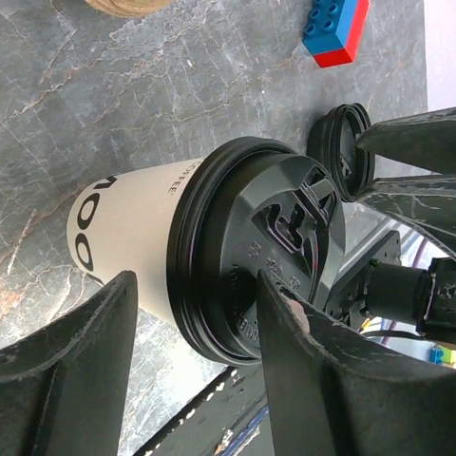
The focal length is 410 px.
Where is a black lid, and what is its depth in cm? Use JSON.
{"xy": [259, 220], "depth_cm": 14.6}
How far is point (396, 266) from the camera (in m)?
0.458
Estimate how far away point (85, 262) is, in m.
0.203
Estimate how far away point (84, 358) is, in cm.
7.8
